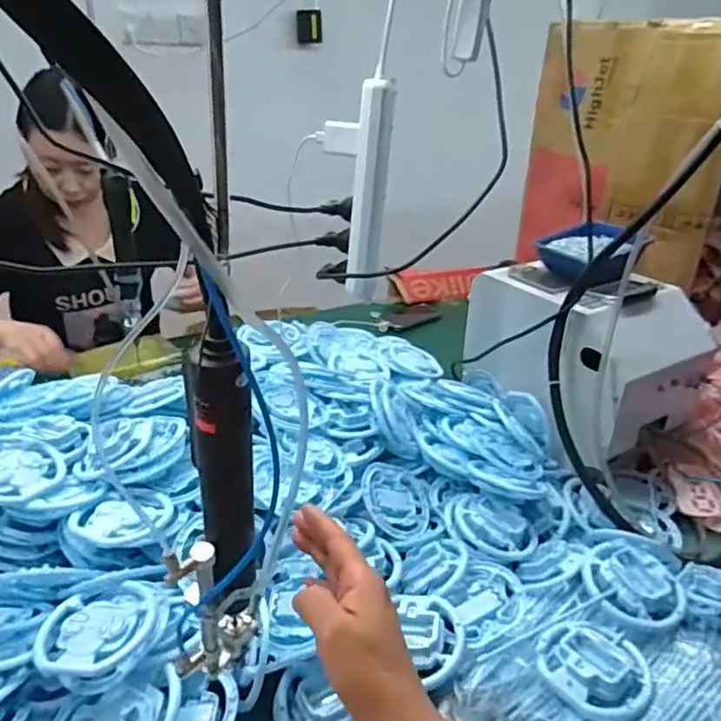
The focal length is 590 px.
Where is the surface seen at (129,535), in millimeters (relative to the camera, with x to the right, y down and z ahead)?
(-242, 184, 619)

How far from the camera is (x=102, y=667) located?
512mm

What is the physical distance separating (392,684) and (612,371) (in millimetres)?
551

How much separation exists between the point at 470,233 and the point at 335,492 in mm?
1038

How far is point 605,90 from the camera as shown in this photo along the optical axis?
119.7cm

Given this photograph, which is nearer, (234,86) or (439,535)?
(439,535)

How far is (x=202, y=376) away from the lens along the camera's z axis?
33.7 centimetres

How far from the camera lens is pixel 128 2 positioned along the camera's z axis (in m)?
1.854

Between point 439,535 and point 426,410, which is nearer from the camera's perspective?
point 439,535

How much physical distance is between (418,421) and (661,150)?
0.724m

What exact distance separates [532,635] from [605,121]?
3.344ft

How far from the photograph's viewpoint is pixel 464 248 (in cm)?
158.0

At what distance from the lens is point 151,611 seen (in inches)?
21.58

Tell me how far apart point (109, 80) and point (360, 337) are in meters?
0.954

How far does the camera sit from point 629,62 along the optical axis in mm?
1131

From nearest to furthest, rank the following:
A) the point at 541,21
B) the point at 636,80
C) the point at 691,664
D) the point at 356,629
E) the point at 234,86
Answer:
the point at 356,629 < the point at 691,664 < the point at 636,80 < the point at 541,21 < the point at 234,86

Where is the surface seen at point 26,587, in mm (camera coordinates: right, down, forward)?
(-346, 235, 611)

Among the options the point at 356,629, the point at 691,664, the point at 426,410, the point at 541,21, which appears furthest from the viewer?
the point at 541,21

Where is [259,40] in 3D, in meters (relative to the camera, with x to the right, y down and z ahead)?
(-0.356, -1.126, 2.075)

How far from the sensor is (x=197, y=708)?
1.744 feet

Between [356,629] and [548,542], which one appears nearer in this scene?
[356,629]

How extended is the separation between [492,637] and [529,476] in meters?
0.227

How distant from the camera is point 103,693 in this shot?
52.6 centimetres
